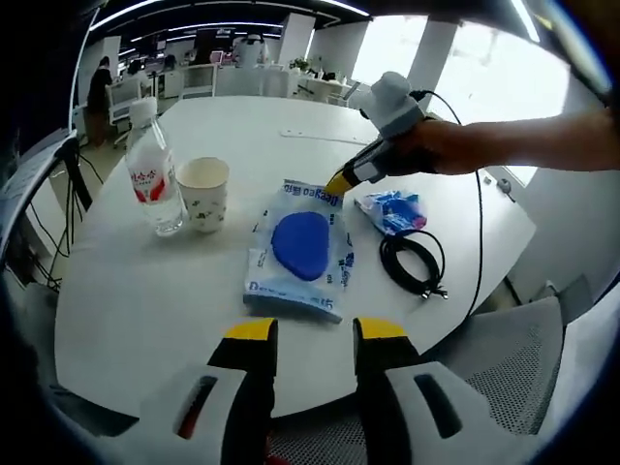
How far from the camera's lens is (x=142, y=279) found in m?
0.174

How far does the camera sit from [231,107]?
66.9 centimetres

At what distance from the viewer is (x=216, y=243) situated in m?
0.240

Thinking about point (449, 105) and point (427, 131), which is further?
point (449, 105)

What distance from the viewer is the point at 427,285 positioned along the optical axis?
0.255m

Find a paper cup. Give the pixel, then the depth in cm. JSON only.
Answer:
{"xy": [205, 194], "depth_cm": 19.6}

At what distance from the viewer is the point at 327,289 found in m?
0.229

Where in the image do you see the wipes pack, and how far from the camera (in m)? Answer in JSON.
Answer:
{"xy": [300, 247], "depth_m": 0.258}

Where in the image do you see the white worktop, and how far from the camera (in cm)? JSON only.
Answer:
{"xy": [146, 291], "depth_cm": 16.7}

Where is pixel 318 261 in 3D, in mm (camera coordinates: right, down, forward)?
(3, 37, 250)

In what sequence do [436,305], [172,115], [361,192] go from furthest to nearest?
[172,115]
[361,192]
[436,305]

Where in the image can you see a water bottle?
(154,180)

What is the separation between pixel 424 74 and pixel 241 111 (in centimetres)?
301.3

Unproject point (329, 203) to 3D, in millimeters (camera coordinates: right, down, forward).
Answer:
(22, -44, 325)

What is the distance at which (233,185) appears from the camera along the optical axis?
0.326 meters

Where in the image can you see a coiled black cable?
[417, 263]

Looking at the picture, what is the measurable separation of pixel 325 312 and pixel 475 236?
1.521ft

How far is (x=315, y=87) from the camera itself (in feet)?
11.286

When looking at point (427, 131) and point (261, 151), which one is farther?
point (261, 151)

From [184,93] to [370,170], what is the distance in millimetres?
2665

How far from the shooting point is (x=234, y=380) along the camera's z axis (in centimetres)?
5.0

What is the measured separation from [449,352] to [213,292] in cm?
30.8

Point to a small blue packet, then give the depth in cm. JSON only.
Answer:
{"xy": [393, 209], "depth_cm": 35.9}
